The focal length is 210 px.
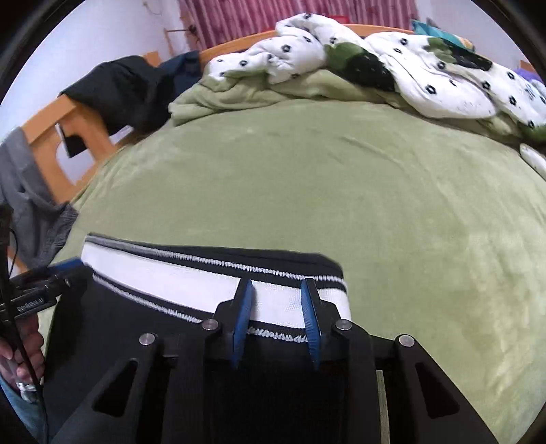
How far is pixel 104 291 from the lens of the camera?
14.5 cm

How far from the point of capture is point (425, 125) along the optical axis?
320 millimetres

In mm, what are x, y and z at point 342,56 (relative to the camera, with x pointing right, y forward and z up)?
(163, 368, 437)

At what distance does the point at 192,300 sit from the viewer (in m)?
0.123

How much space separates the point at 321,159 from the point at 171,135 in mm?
531

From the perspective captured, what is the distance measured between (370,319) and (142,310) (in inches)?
6.78

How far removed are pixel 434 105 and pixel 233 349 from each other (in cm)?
53.3

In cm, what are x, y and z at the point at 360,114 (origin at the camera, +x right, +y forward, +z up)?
(17.6, 37.0, 24.9)

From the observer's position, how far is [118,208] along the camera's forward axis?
0.334 meters

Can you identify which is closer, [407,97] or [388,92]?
[407,97]

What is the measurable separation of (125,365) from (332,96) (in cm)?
59.9

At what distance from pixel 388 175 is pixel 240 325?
243 millimetres

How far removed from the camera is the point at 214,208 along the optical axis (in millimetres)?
256

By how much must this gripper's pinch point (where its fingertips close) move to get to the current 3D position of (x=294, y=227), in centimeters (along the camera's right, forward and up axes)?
(1.7, 8.2, 4.2)

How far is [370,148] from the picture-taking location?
274 mm

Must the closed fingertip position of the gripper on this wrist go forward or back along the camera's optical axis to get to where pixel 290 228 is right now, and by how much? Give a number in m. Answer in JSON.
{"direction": "forward", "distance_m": 0.082}

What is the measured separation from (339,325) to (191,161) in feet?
1.289

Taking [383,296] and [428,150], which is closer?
[383,296]

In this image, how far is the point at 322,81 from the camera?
431 mm

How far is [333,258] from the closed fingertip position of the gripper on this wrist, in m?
0.071

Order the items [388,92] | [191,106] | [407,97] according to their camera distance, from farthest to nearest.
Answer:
[191,106]
[388,92]
[407,97]

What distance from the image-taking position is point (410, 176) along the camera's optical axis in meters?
0.225

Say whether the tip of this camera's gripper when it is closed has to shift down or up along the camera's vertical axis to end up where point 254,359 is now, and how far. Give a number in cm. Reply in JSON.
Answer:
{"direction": "down", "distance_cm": 3.2}

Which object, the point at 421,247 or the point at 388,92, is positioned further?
the point at 388,92

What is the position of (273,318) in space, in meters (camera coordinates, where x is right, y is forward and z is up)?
(-0.002, 0.111, -0.048)

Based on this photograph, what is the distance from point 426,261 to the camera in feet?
0.505

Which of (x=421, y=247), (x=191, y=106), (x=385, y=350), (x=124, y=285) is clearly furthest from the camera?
(x=191, y=106)
